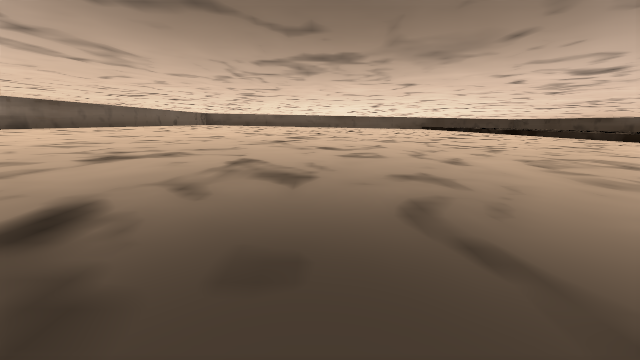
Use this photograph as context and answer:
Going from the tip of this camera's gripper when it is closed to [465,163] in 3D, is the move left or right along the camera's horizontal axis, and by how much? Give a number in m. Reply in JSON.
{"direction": "right", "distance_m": 0.070}

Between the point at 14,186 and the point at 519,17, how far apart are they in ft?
0.450

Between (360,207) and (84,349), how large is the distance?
0.138 feet

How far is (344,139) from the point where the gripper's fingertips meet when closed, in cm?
14.4

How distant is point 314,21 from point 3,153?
6.31 inches

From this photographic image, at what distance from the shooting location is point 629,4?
0.055 m

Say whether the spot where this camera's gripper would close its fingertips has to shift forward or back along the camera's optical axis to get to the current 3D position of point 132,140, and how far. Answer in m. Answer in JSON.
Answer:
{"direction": "forward", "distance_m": 0.066}

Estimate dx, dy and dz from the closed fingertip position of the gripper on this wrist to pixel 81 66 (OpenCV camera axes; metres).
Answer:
(-0.130, -0.076, 0.001)

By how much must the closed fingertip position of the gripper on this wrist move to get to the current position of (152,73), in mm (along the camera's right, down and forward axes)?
(-102, -79, 17)

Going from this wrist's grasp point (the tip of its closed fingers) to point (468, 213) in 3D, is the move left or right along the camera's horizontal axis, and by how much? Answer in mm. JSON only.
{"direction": "right", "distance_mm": 32}

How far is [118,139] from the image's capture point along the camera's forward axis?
8.09 inches

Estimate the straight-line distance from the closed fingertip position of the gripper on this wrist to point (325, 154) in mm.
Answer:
27

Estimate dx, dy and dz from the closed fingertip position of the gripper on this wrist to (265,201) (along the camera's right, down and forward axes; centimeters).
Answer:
(-1.0, -0.8, -7.9)

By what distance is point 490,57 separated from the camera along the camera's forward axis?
0.100m

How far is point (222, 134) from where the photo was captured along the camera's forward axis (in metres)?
0.312

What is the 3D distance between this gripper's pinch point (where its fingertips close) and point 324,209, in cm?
8.4

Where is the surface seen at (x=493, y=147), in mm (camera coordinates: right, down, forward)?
(143, -27, 198)

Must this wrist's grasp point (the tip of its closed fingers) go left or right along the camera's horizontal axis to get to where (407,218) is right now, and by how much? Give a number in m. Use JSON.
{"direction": "right", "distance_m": 0.019}

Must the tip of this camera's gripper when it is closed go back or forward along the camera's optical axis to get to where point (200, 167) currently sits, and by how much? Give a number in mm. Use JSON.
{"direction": "back", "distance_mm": 42}

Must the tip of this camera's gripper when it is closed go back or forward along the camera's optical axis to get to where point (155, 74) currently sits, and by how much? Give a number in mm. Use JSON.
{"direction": "forward", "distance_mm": 20}
